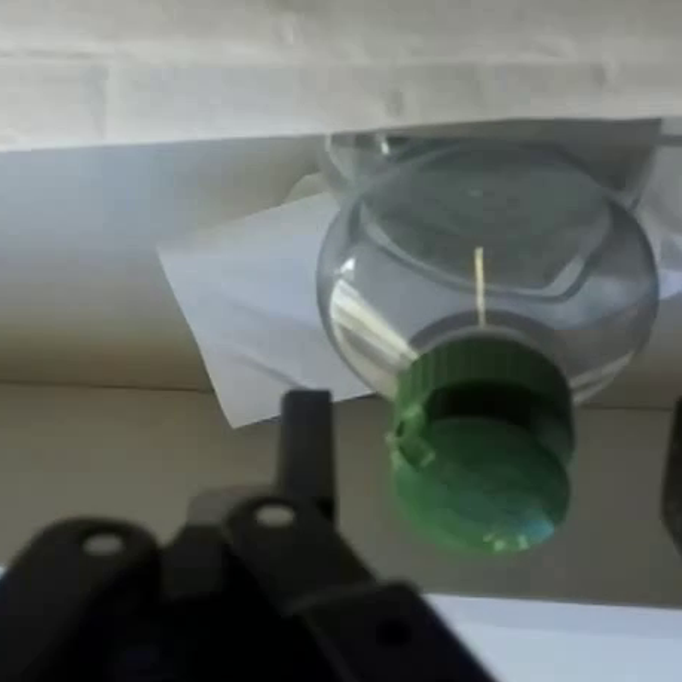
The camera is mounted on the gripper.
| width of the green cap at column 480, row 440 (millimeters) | 30 |
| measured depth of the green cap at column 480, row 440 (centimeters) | 17.1 |
